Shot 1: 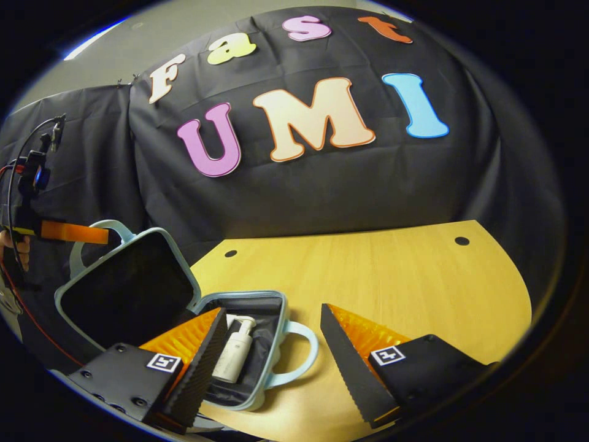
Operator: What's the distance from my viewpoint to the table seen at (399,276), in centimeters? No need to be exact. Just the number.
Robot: 48
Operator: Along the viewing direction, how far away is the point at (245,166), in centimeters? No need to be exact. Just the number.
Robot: 75
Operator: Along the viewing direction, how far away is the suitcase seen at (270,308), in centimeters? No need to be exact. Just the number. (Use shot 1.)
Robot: 40
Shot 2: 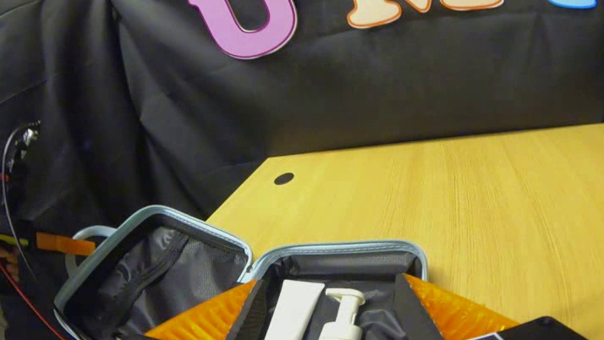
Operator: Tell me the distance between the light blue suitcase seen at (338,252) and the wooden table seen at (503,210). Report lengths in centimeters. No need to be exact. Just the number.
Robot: 31
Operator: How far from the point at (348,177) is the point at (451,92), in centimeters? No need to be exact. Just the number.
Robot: 36
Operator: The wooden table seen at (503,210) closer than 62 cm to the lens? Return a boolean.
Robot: True
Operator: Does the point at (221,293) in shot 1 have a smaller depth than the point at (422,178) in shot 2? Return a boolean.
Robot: True
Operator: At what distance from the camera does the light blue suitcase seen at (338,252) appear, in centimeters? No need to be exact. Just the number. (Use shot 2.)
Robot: 33
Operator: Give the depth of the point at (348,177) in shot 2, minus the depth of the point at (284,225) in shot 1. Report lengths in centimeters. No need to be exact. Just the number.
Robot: -18
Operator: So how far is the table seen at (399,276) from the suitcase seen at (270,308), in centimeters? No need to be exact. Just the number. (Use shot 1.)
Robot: 36
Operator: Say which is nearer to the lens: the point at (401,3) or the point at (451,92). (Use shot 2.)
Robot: point at (401,3)
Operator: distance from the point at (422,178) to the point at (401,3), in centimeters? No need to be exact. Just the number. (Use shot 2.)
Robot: 46
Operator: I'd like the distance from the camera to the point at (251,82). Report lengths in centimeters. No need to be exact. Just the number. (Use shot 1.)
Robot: 59
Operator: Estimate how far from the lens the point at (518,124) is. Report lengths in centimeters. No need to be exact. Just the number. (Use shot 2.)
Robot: 55
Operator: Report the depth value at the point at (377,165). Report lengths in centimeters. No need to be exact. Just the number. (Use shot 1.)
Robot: 65
